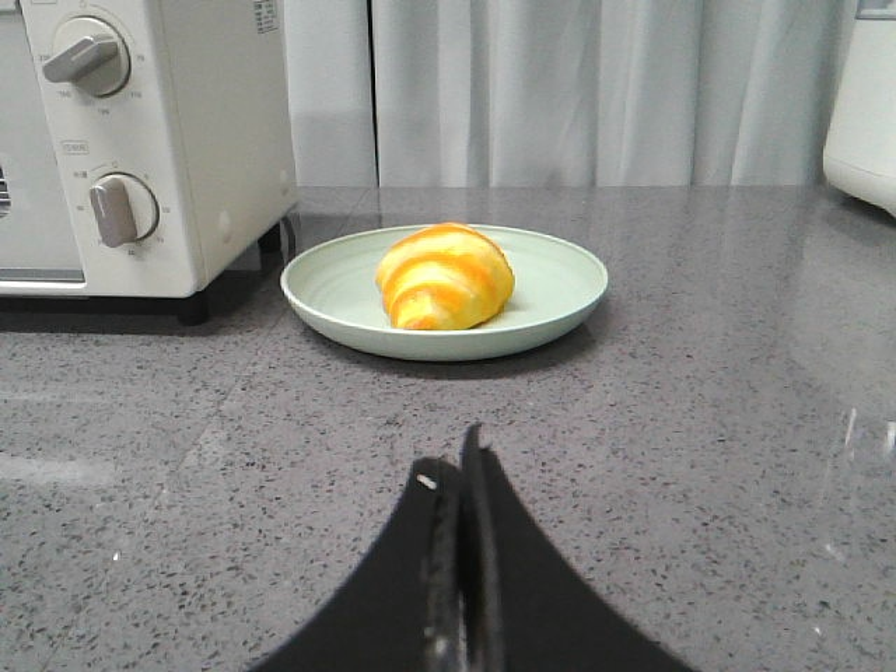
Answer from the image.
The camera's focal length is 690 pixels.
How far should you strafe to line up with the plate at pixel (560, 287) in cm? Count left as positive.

-7.0

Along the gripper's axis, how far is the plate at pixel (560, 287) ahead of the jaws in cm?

32.7

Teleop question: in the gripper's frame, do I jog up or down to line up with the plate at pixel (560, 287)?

down

